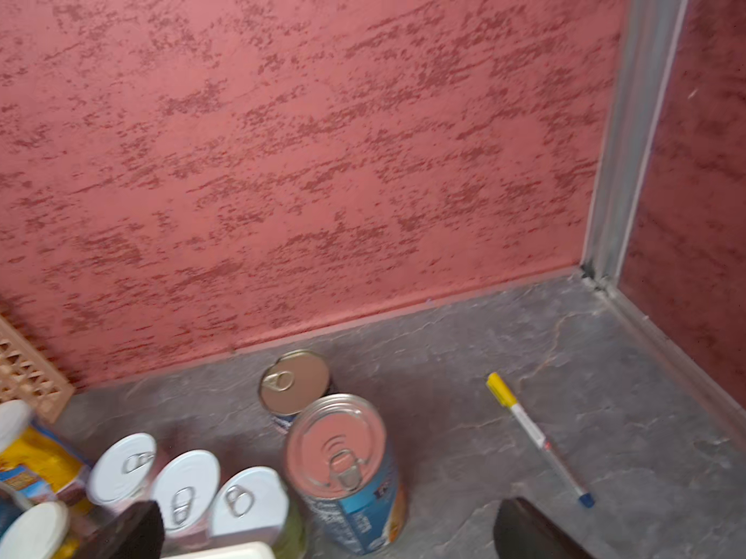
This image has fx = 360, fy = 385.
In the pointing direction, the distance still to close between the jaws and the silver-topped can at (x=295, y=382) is 226 mm.
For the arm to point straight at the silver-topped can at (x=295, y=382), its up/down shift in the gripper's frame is 123 mm down.
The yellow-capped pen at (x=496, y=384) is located 357 mm from the end effector's fingertips.
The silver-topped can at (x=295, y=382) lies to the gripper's left.
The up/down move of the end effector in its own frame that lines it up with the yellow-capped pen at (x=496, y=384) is 151 mm down.
